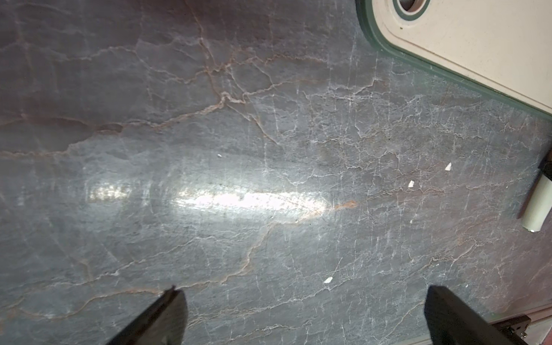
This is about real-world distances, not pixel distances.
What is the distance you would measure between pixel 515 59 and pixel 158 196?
12.18 inches

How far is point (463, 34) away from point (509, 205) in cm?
25.7

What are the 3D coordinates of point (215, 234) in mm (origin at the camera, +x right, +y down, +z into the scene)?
(-40, 40, 185)

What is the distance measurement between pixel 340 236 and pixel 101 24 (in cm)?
20.8

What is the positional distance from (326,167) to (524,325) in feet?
2.05

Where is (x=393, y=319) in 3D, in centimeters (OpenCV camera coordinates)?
(14.8, 17.1, 30.8)

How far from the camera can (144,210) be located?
0.537 feet

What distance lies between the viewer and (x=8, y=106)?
0.13 metres

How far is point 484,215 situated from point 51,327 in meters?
0.41

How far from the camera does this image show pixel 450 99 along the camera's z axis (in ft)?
0.67

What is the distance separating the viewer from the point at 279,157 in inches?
6.96

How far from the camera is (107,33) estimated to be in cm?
12.6

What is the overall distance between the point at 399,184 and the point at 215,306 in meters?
0.18

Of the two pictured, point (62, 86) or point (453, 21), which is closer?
point (62, 86)

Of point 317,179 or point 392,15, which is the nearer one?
point 392,15

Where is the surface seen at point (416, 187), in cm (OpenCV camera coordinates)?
(13.8, 1.3, 23.2)

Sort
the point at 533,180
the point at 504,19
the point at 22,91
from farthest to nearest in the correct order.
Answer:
the point at 533,180 > the point at 504,19 > the point at 22,91

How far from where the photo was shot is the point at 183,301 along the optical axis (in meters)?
0.10

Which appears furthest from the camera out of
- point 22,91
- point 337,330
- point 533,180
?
point 533,180

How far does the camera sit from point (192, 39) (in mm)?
135

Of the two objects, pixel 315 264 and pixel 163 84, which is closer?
pixel 163 84

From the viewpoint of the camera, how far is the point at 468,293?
354mm

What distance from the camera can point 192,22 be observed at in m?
0.13
